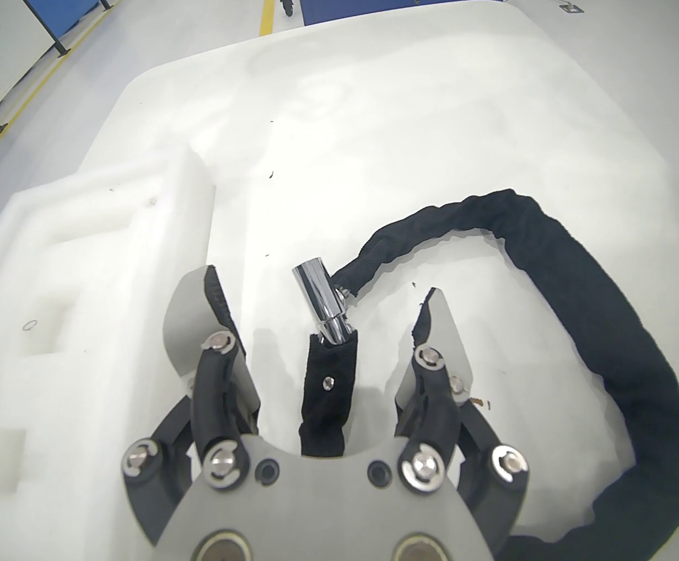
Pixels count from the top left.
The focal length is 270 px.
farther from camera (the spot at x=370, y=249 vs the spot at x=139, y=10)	The spot at x=139, y=10.
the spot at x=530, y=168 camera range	0.216 metres.
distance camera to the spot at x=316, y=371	0.145 metres.
